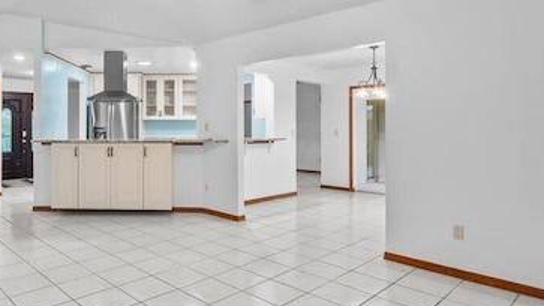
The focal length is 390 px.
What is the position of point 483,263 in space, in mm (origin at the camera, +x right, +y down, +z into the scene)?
(1497, 795, 3354)

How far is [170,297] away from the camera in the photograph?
8.54 feet

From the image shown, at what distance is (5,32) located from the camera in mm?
4360

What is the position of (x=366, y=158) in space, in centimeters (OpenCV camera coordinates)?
(159, 7, 758)

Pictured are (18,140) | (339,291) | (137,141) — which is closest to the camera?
(339,291)

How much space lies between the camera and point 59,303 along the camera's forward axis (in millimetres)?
2369

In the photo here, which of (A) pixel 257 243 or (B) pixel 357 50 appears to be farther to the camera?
(B) pixel 357 50

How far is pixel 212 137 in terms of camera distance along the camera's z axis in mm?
5161

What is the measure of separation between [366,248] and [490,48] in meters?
1.99

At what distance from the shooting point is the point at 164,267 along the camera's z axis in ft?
10.3

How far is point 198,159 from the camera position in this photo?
5145 millimetres

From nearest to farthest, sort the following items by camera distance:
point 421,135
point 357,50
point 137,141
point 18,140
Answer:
1. point 421,135
2. point 137,141
3. point 357,50
4. point 18,140

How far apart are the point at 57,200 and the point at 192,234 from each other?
1923 mm

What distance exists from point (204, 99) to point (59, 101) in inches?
90.6

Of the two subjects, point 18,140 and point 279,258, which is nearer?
point 279,258

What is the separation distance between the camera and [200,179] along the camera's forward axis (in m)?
5.18

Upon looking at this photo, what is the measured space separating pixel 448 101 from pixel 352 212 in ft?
8.54

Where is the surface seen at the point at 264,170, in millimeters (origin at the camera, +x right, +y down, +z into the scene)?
(-173, 255, 6250)

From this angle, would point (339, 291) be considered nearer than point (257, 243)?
Yes

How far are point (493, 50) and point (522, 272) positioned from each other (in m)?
1.58

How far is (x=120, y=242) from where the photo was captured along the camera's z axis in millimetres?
3715

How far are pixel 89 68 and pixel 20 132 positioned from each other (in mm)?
2271

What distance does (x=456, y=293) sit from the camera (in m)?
3.13
